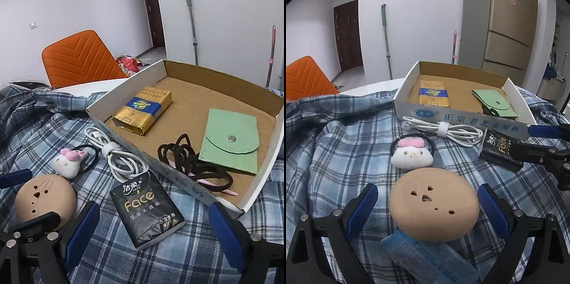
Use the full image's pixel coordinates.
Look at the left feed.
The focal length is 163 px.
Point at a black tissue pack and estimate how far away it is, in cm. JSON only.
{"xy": [148, 212], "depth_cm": 13.3}
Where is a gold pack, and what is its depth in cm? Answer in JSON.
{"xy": [144, 110], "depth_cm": 22.5}
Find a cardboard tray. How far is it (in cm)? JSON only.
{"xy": [282, 131], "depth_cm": 13.2}
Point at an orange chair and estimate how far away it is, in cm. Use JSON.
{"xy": [80, 58], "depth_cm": 69.6}
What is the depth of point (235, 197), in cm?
14.6
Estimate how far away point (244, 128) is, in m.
0.182
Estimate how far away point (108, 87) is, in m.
0.368
